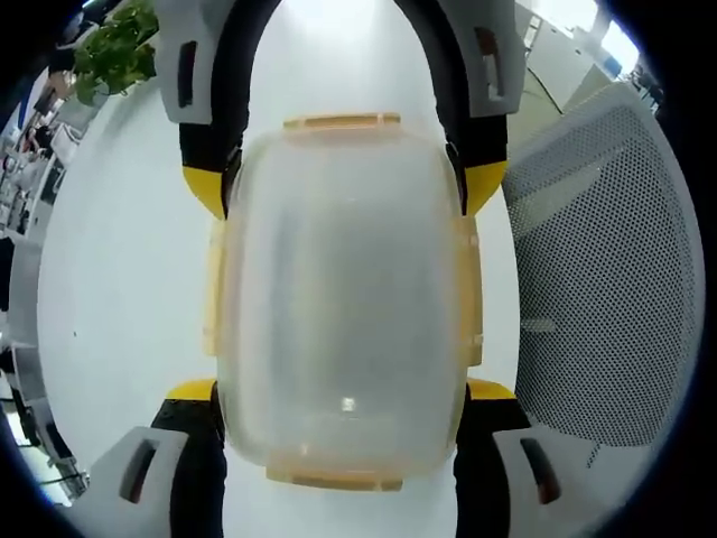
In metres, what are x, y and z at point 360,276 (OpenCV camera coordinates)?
(0.004, 0.002, 0.130)

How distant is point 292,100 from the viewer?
19.9 centimetres

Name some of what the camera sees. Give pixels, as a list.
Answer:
- green plant [112, 49]
- white table [124, 280]
- grey mesh chair [606, 257]

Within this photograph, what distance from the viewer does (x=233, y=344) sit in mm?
116

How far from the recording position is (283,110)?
196mm

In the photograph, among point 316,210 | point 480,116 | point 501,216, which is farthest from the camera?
point 501,216

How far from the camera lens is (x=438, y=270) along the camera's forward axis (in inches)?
4.91

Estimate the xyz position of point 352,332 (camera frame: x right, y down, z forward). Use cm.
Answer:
(-0.1, 3.2, 12.4)

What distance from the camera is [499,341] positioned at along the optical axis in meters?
0.15

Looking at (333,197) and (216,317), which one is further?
(333,197)

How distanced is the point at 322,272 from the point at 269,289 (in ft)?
0.10

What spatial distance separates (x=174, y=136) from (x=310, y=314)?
1.026 ft

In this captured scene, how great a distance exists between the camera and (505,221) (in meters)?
0.16

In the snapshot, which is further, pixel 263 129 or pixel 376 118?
pixel 263 129

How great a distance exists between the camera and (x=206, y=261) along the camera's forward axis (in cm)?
17.3

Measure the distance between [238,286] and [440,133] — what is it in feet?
0.68

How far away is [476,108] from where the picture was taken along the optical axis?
2.42 inches
